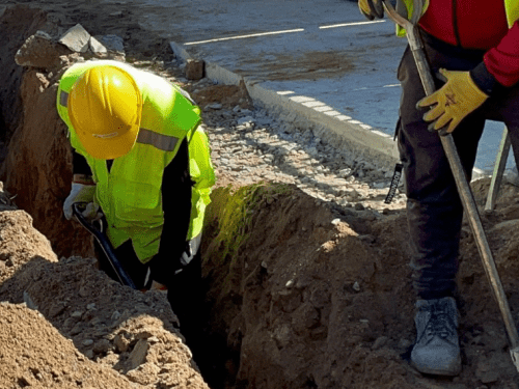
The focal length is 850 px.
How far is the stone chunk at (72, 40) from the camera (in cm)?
744.9
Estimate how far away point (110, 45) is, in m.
8.03
